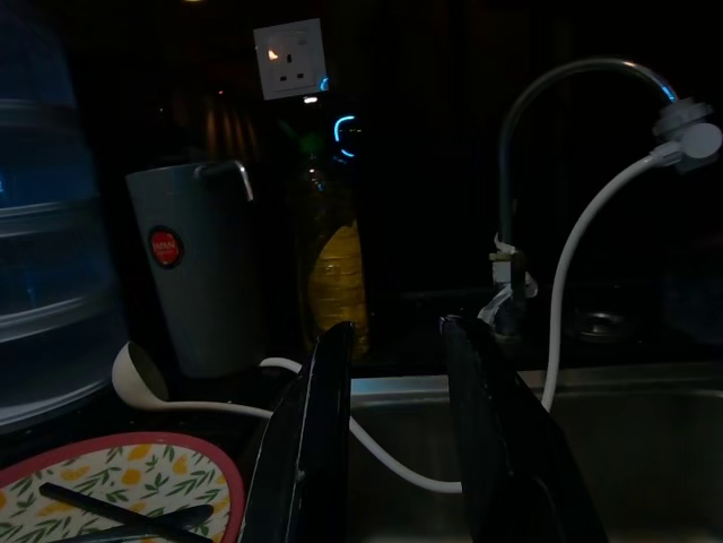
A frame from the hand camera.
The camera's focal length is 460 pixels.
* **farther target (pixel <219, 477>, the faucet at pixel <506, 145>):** faucet at pixel <506, 145>
